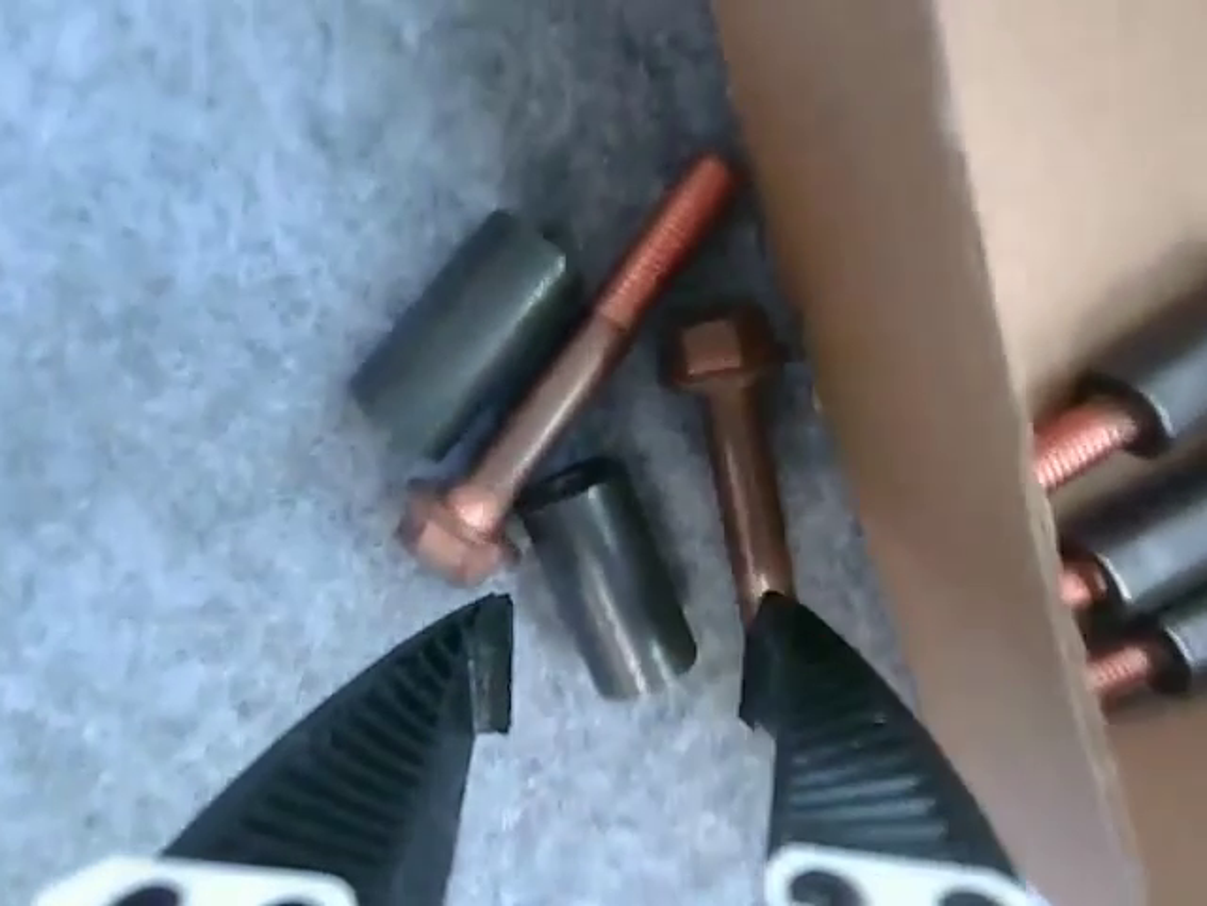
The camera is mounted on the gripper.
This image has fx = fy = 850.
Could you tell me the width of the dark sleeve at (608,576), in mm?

18 mm.

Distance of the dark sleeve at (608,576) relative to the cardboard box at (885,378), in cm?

4.9 cm.

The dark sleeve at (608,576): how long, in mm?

36 mm.

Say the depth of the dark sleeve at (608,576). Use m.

0.126 m.

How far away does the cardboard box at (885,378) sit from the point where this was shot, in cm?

10.5 cm.

